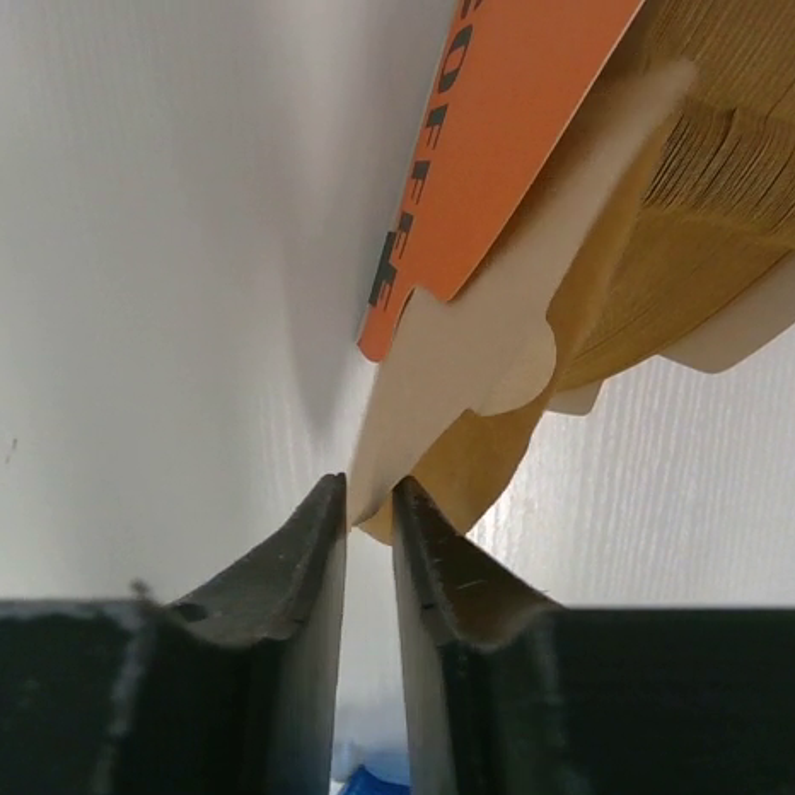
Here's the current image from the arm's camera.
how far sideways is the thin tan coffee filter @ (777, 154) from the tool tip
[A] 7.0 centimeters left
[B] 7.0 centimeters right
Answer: B
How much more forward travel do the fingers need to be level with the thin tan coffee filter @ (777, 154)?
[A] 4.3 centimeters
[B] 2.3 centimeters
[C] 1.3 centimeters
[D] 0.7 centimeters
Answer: B
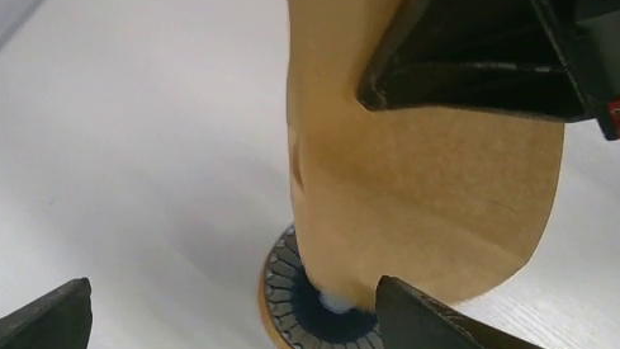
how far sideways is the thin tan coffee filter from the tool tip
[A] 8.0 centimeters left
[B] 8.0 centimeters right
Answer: B
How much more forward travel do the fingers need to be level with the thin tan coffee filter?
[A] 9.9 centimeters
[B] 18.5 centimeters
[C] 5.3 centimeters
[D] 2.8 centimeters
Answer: C
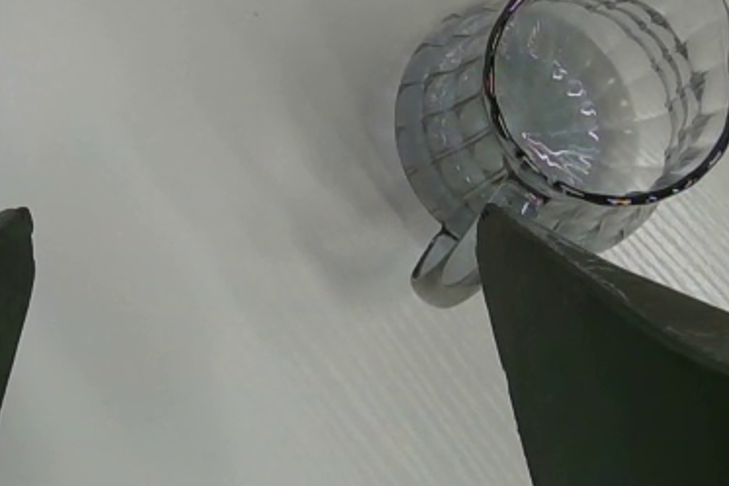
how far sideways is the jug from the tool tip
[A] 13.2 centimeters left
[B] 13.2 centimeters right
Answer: B
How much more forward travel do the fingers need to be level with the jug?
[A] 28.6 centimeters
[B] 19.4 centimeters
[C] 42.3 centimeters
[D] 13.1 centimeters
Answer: D
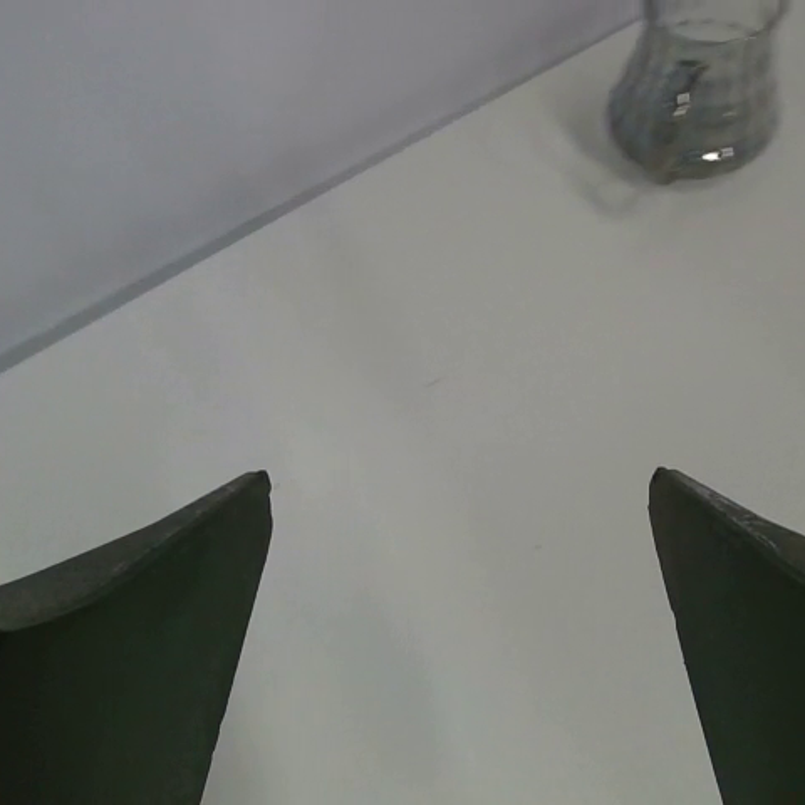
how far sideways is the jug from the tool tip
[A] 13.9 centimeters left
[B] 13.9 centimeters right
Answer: B
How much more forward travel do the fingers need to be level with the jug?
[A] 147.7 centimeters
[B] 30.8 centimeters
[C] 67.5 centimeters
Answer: B
